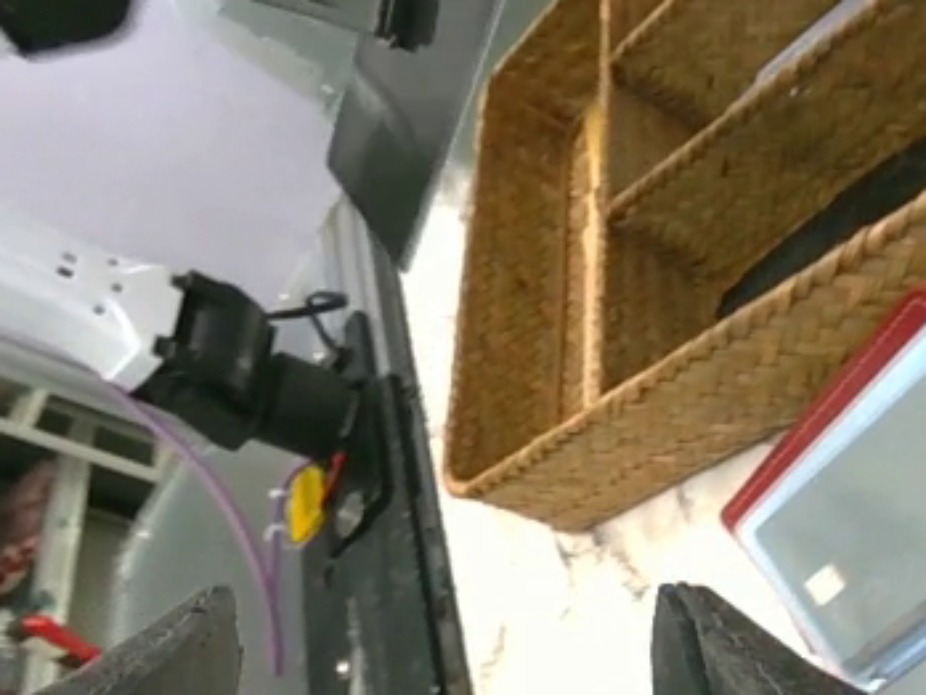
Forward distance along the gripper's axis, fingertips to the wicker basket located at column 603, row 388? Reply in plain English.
The wicker basket located at column 603, row 388 lies ahead of the gripper tips, along the gripper axis, by 17.7 cm.

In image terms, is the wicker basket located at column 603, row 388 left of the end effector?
No.

